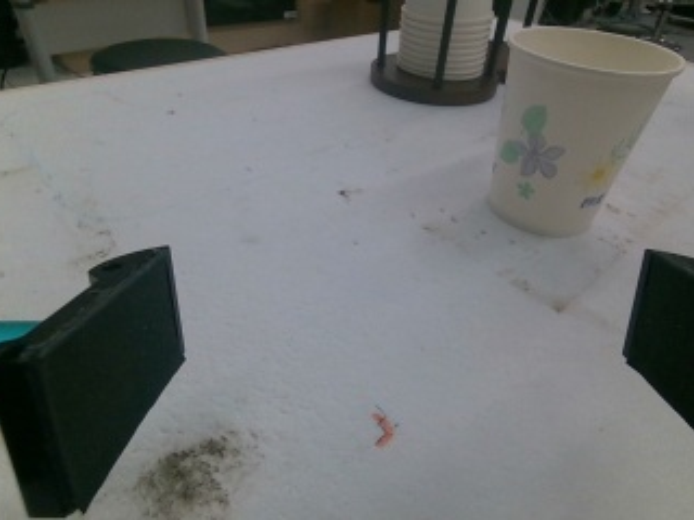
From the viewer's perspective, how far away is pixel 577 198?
0.697ft

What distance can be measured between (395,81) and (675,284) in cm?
32.0

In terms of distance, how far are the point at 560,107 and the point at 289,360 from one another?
147mm

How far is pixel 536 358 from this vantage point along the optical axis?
16.2 cm

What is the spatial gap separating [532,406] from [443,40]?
276mm

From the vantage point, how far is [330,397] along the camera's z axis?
14.6 centimetres

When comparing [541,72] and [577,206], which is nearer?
[541,72]

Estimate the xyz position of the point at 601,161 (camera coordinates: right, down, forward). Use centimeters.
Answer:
(11.1, -4.3, 20.0)

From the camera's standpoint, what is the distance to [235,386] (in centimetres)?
14.7

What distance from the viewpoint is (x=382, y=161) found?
28.3 cm

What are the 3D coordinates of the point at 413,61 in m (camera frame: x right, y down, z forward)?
(0.053, -0.157, 0.370)

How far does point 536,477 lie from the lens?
0.127m

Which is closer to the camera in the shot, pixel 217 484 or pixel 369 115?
pixel 217 484

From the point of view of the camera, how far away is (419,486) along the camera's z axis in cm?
12.4

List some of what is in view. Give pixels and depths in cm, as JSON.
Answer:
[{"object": "cup", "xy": [577, 131], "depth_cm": 19.2}]

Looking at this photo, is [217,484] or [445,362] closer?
[217,484]

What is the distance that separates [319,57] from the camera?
0.470 meters

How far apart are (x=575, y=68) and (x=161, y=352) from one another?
17.6 centimetres
